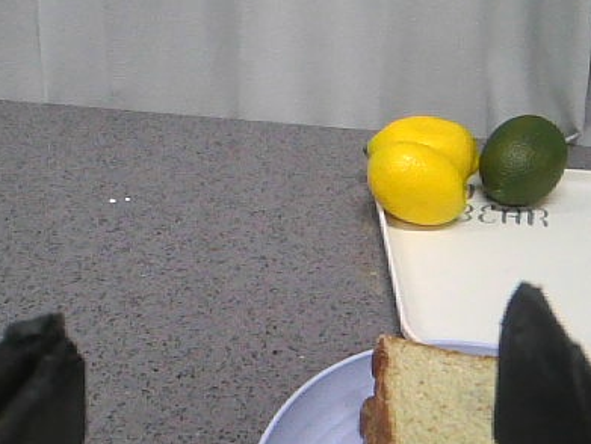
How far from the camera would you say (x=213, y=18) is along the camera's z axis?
67.9cm

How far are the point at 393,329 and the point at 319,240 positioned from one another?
0.353 feet

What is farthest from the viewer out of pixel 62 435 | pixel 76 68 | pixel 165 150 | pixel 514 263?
pixel 76 68

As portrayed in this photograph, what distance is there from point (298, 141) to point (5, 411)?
2.033ft

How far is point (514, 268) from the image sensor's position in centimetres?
52.6

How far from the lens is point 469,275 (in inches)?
20.16

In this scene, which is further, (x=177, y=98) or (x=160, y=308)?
(x=177, y=98)

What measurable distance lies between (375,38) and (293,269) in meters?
0.287

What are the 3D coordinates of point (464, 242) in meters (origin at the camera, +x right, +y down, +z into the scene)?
(0.126, 0.015, 0.552)

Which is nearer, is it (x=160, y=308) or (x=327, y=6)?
(x=160, y=308)

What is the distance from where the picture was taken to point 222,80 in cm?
71.0

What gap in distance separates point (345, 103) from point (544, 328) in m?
0.642

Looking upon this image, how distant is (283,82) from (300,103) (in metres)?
0.027

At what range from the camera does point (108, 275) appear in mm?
485

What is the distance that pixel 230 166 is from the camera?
63.7 centimetres

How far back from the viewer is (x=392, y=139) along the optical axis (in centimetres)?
58.3

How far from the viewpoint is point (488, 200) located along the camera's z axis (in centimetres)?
61.1

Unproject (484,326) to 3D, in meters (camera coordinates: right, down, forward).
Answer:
(0.118, 0.065, 0.462)

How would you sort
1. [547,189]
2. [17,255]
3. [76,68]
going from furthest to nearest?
[76,68], [547,189], [17,255]

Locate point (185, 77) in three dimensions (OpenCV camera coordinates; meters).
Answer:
(-0.105, -0.138, 0.706)

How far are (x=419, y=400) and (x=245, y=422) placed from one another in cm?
10.5

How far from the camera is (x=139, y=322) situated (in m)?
0.447

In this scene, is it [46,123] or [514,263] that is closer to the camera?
[514,263]
